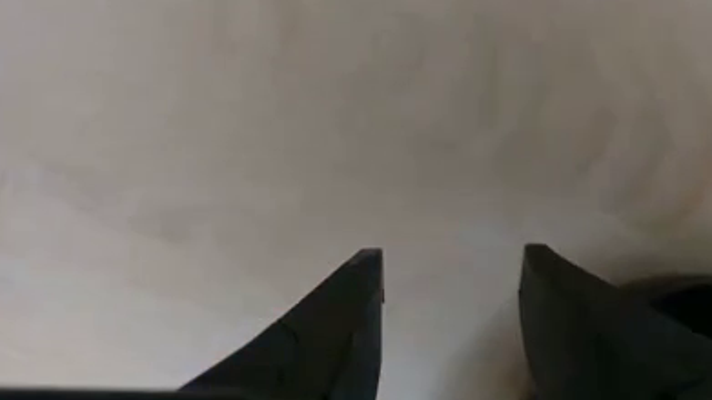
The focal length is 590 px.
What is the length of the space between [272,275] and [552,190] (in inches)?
2.51

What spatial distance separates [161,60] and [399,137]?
0.047 m

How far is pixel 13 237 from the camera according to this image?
0.133 m

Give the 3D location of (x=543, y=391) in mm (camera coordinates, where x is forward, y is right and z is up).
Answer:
(91, 29, -30)

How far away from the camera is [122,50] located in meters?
0.109

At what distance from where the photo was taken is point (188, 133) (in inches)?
4.61

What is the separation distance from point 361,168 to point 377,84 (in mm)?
18

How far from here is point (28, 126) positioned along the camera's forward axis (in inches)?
4.68

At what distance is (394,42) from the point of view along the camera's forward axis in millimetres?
106

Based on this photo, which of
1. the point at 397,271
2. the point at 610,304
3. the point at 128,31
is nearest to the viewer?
the point at 610,304

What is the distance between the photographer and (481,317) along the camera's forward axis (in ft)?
0.450

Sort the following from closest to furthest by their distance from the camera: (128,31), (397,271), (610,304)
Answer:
1. (610,304)
2. (128,31)
3. (397,271)

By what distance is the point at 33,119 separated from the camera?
118 millimetres

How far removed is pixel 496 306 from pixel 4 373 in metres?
0.124

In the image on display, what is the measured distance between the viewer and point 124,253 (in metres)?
0.133

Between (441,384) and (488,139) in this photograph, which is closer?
(488,139)

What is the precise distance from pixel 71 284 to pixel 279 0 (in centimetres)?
8.3

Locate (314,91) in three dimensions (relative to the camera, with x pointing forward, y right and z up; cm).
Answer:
(11.1, -0.8, 2.0)

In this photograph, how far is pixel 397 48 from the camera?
107 millimetres

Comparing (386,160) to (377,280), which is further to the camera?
(386,160)

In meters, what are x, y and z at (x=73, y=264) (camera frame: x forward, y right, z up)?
(0.136, -0.063, -0.014)

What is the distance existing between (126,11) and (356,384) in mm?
77

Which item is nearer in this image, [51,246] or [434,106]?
[434,106]
